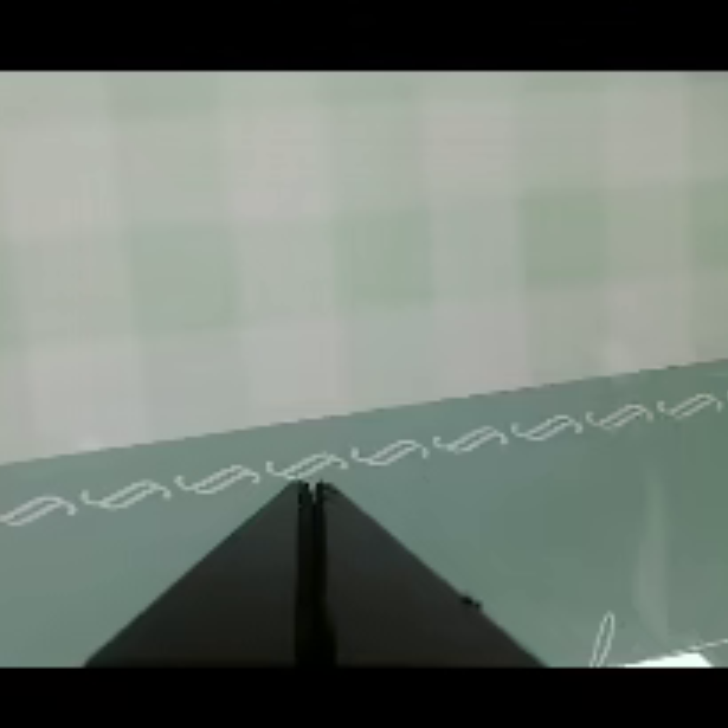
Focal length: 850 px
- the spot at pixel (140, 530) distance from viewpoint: 31.5 cm
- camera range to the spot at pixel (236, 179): 31.3 cm
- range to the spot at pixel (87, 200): 29.9 cm
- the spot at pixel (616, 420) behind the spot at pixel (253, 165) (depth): 5.3 cm
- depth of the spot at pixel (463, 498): 35.1 cm
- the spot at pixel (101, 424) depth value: 30.7 cm
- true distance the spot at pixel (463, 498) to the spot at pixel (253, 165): 15.7 cm
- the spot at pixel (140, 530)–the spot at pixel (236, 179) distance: 13.5 cm
